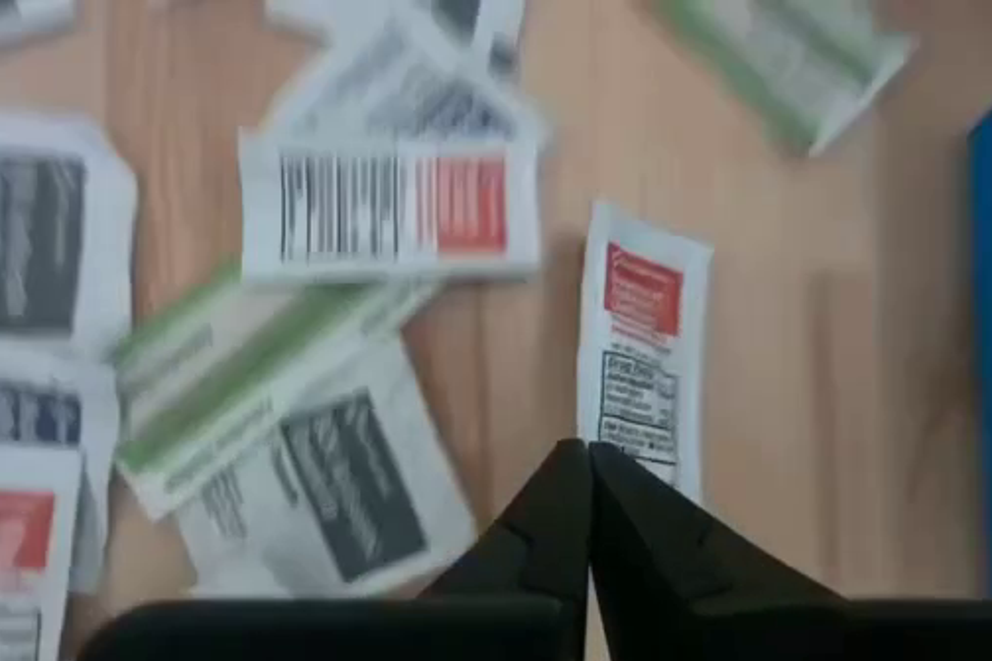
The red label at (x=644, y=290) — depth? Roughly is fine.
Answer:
About 146 millimeters.
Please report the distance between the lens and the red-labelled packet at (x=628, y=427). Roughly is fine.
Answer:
It's roughly 145 millimeters from the lens.
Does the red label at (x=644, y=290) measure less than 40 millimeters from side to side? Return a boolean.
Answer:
true
